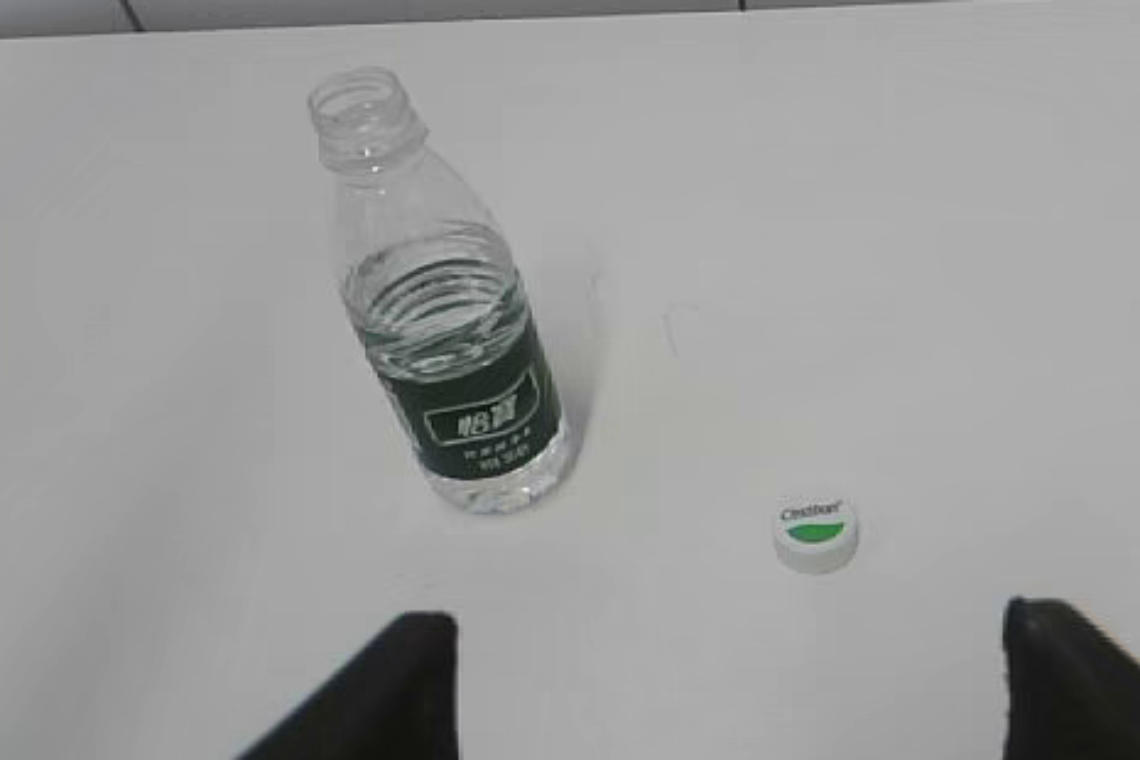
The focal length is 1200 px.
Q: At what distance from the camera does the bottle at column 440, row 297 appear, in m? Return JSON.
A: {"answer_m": 0.39}
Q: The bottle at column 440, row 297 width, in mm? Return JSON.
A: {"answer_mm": 58}
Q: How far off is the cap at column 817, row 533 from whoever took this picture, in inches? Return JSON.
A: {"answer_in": 17}
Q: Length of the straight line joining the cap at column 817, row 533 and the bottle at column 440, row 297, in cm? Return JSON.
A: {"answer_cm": 15}
